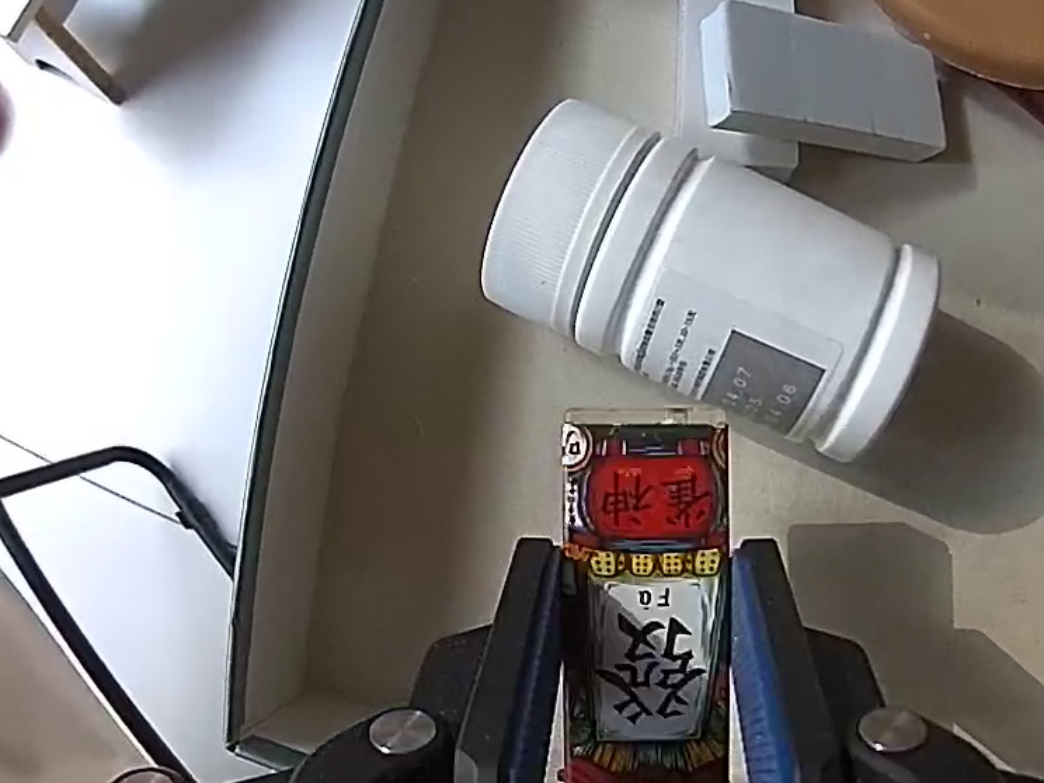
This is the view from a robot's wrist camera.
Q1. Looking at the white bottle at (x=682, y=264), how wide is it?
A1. About 0.035 m.

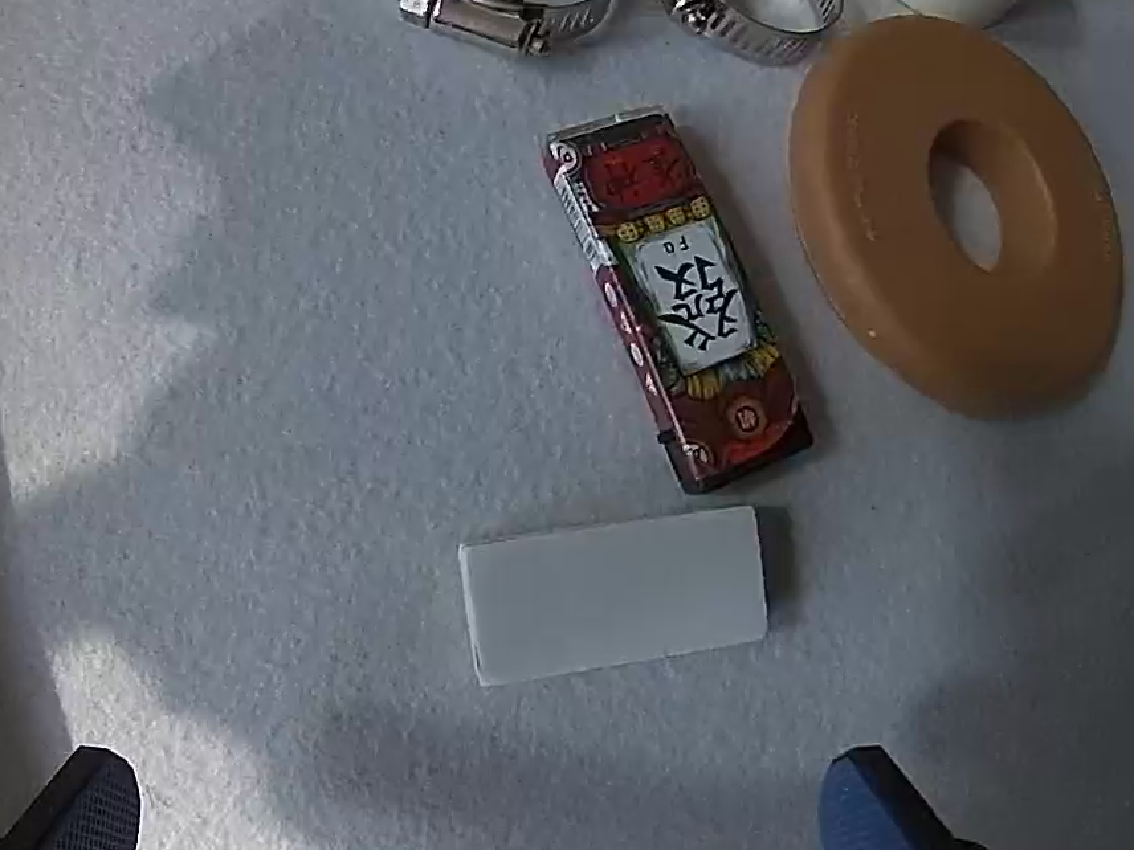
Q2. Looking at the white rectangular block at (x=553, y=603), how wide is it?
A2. About 0.026 m.

